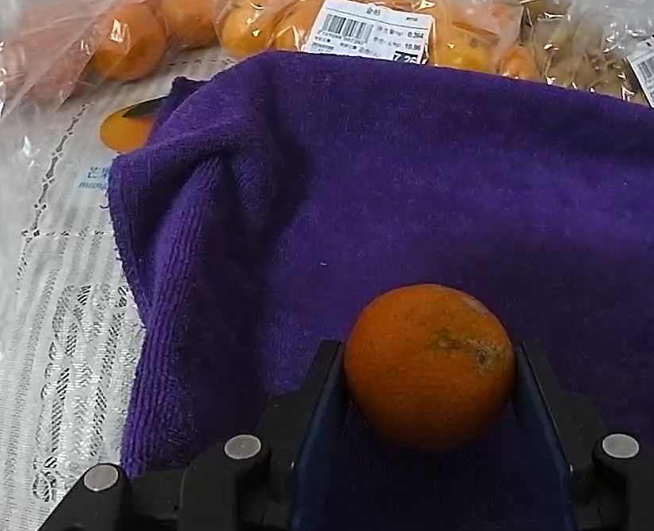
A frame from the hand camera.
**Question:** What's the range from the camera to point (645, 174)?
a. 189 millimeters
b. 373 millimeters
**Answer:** a.

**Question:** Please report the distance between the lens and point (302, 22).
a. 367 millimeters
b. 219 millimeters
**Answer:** b.

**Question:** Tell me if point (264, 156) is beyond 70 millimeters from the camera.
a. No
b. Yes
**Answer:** b.

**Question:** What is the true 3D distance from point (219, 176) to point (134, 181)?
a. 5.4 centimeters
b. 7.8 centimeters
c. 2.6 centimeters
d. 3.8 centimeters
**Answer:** c.

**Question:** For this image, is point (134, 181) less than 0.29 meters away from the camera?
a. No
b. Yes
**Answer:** b.

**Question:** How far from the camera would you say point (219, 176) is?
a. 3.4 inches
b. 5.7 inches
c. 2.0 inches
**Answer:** b.

